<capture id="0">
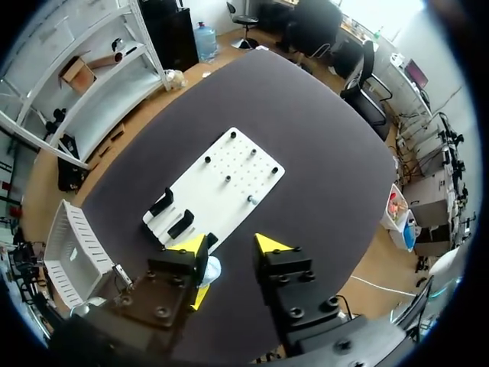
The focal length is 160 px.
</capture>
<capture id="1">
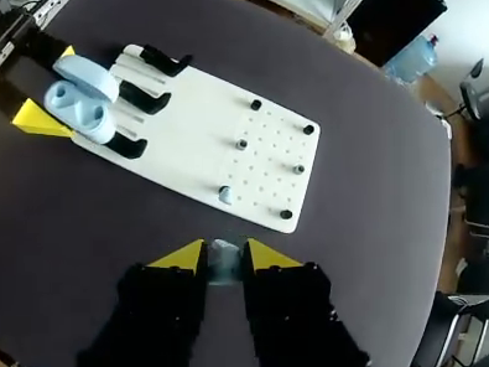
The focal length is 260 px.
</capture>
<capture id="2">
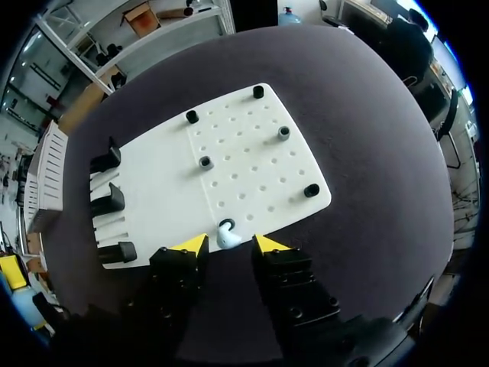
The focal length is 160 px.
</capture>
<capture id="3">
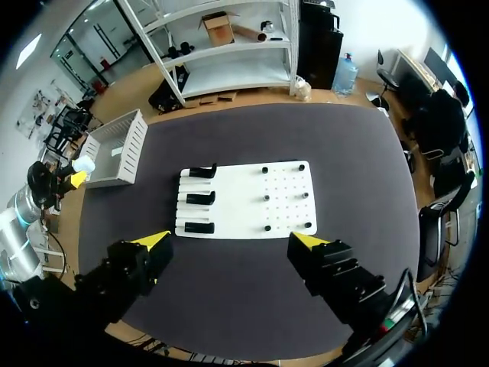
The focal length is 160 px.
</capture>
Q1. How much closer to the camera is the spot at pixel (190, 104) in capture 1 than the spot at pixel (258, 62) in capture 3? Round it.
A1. 113 centimetres

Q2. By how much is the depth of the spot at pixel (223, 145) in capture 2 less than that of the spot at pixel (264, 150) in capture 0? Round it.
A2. 20 centimetres

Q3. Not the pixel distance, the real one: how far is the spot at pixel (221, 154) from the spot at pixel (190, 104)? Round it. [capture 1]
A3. 7 centimetres

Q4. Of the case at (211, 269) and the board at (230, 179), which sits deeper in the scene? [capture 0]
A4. the board

